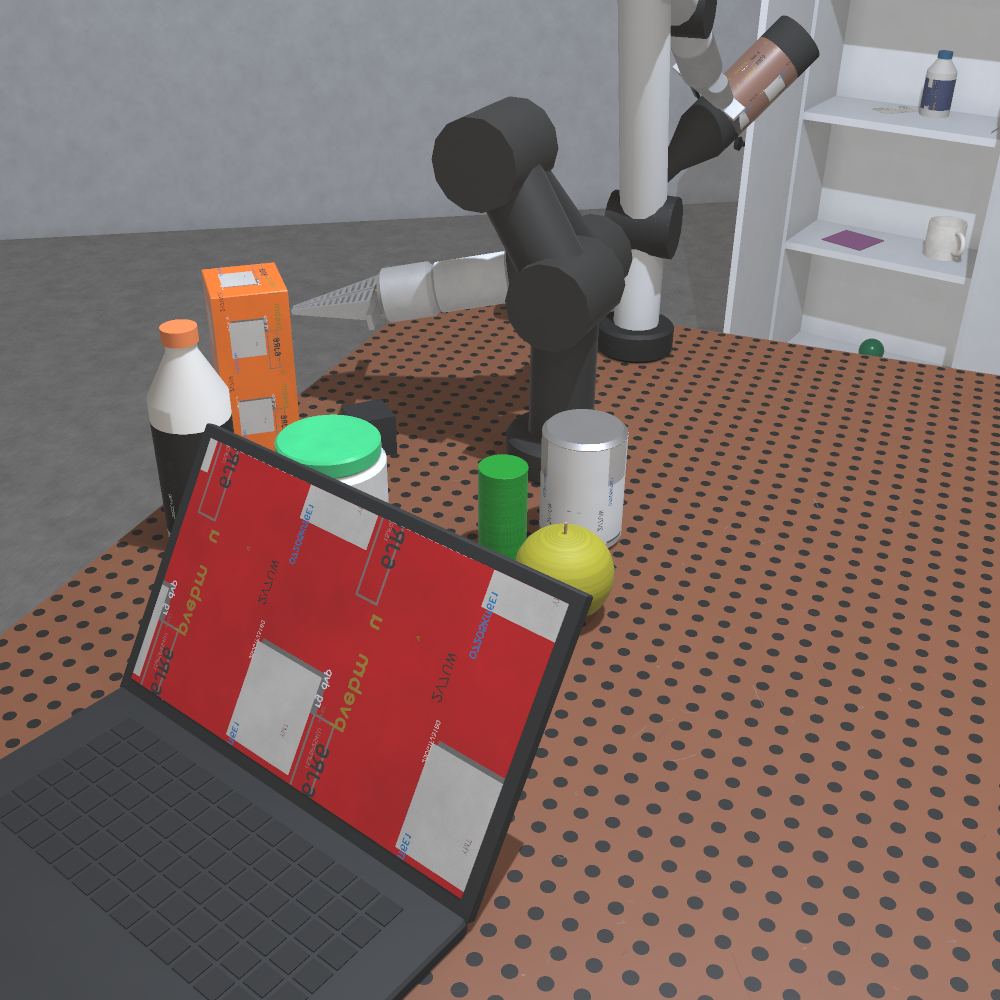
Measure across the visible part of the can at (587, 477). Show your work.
Real size ≈ 7.2 cm
Edge pixels: (541, 474), (624, 480)
Size in the image = √((624 - 541)² + (480 - 474)²) = 83 px
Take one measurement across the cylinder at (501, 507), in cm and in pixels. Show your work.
Real size ≈ 4.1 cm
Edge pixels: (478, 507), (526, 507)
Size in the image = 526 - 478 = 48 px
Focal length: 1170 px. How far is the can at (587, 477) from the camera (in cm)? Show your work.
Distance = focal length × real size / size in the image = 1170 × 7.2 / 83 = 101.5 cm
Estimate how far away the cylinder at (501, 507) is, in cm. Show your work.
Distance = focal length × real size / size in the image = 1170 × 4.1 / 48 = 99.9 cm
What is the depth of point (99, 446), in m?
2.48
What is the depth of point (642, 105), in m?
1.21
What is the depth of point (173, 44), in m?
3.42
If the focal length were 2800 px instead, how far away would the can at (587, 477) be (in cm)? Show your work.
Distance = focal length × real size / size in the image = 2800 × 7.2 / 83 = 242.9 cm
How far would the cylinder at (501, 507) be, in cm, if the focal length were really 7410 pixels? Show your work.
Distance = focal length × real size / size in the image = 7410 × 4.1 / 48 = 632.9 cm
